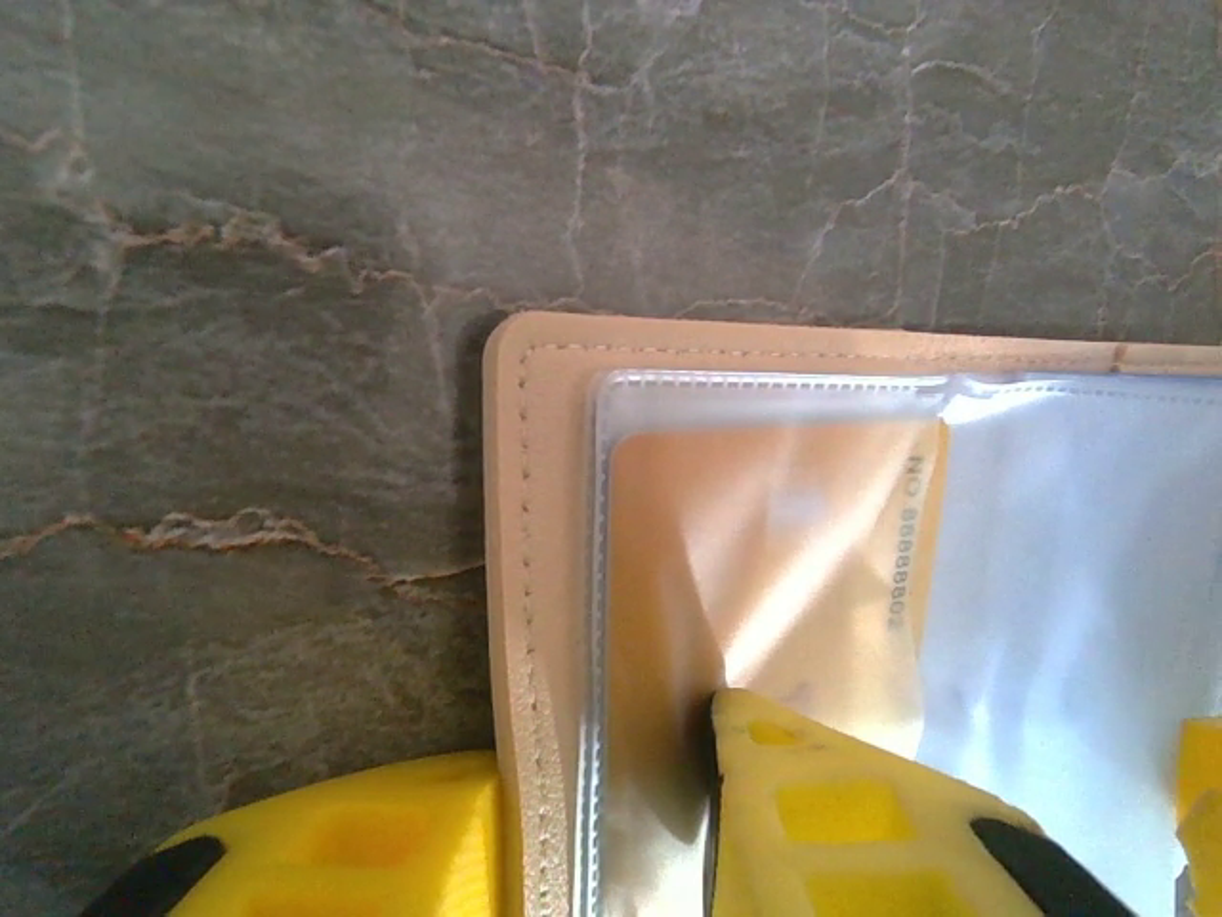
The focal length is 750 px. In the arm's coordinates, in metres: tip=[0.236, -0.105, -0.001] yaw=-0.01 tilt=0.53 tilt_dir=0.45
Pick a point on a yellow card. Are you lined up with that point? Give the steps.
Yellow card: at (764, 535)
Going straight down, the gripper lands at: (611, 738)
Error right in the picture ≈ 0.020 m
Error up in the picture ≈ 0.024 m
Picture right, in the arm's axes = (cos(yaw), sin(yaw)) = (cos(-0.01), sin(-0.01)) = (1.000, -0.010)
Picture up, in the arm's axes = (-sin(yaw), cos(yaw)) = (0.010, 1.000)
Move = error right × picture right + error up × picture up = 0.020 × (1.000, -0.010) + 0.024 × (0.010, 1.000) = (0.020, 0.024) m
Goal = tip + move = (0.236, -0.105) + (0.020, 0.024) = (0.256, -0.081) m
Length of the move = √(0.020² + 0.024²) = 0.031 m
Lined up (within 0.02 m)? 0.031 ≥ 0.02, so no
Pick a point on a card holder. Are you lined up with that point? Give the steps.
Card holder: at (541, 574)
Going straight down, the gripper lands at: (611, 738)
Error right in the picture ≈ -0.009 m
Error up in the picture ≈ 0.024 m
Picture right, in the arm's axes = (cos(yaw), sin(yaw)) = (cos(-0.01), sin(-0.01)) = (1.000, -0.010)
Picture up, in the arm's axes = (-sin(yaw), cos(yaw)) = (0.010, 1.000)
Move = error right × picture right + error up × picture up = -0.009 × (1.000, -0.010) + 0.024 × (0.010, 1.000) = (-0.009, 0.024) m
Goal = tip + move = (0.236, -0.105) + (-0.009, 0.024) = (0.227, -0.081) m
Length of the move = √((-0.009)² + 0.024²) = 0.026 m
Lined up (within 0.02 m)? 0.026 ≥ 0.02, so no
